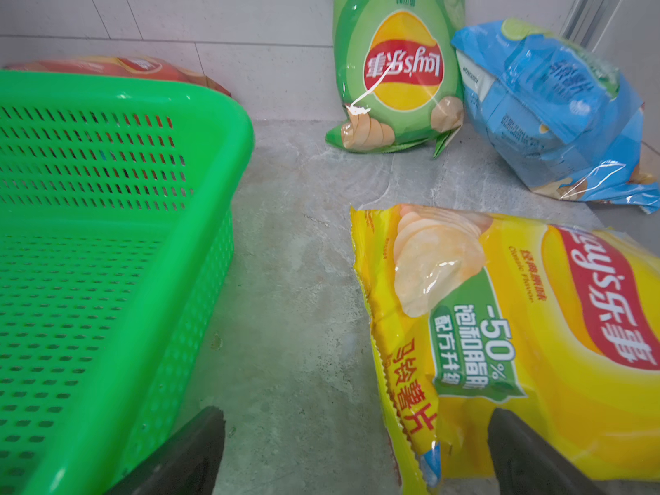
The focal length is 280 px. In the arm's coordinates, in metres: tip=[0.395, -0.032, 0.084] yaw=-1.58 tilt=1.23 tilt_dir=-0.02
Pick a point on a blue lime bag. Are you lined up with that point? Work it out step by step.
Blue lime bag: at (553, 105)
Where the gripper would land if lowered vertically: (354, 463)
Offset right in the picture: about 0.148 m
Offset up in the picture: about 0.197 m
Picture right, in the arm's axes = (cos(yaw), sin(yaw)) = (cos(-1.58), sin(-1.58)) = (-0.009, -1.000)
Picture up, in the arm's axes = (-sin(yaw), cos(yaw)) = (1.000, -0.009)
Move = offset right * picture right + offset up * picture up = 0.148 * (-0.009, -1.000) + 0.197 * (1.000, -0.009) = (0.196, -0.150) m
Goal = tip + move = (0.395, -0.032) + (0.196, -0.150) = (0.591, -0.182) m
Distance to move = sqrt(0.196^2 + (-0.150)^2) = 0.247 m
Lined up (within 0.02 m)? 0.247 >= 0.02, so no
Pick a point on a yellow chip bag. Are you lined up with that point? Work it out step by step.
Yellow chip bag: at (537, 318)
Where the gripper would land if lowered vertically: (354, 463)
Offset right in the picture: about 0.080 m
Offset up in the picture: about 0.039 m
Picture right, in the arm's axes = (cos(yaw), sin(yaw)) = (cos(-1.58), sin(-1.58)) = (-0.009, -1.000)
Picture up, in the arm's axes = (-sin(yaw), cos(yaw)) = (1.000, -0.009)
Move = offset right * picture right + offset up * picture up = 0.080 * (-0.009, -1.000) + 0.039 * (1.000, -0.009) = (0.038, -0.080) m
Goal = tip + move = (0.395, -0.032) + (0.038, -0.080) = (0.433, -0.112) m
Distance to move = sqrt(0.038^2 + (-0.080)^2) = 0.089 m
Lined up (within 0.02 m)? 0.089 >= 0.02, so no
